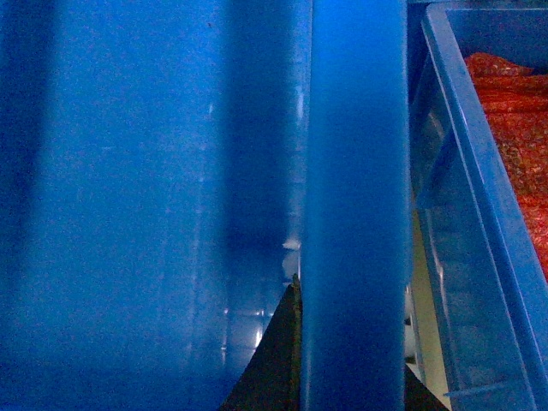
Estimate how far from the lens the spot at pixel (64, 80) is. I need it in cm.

24.9 centimetres

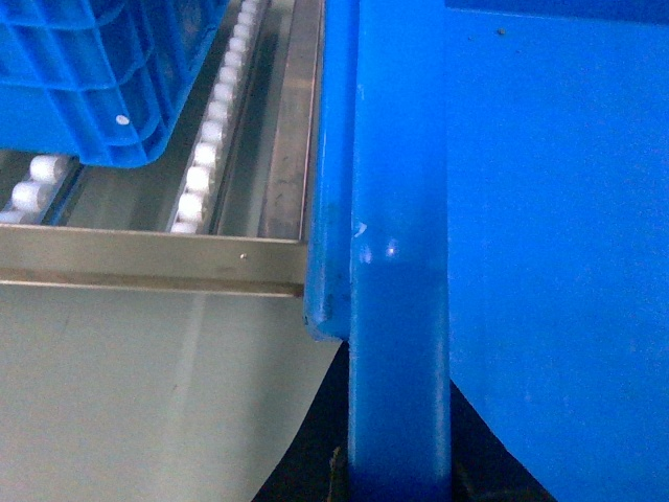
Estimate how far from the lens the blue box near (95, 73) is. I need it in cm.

31.6 centimetres

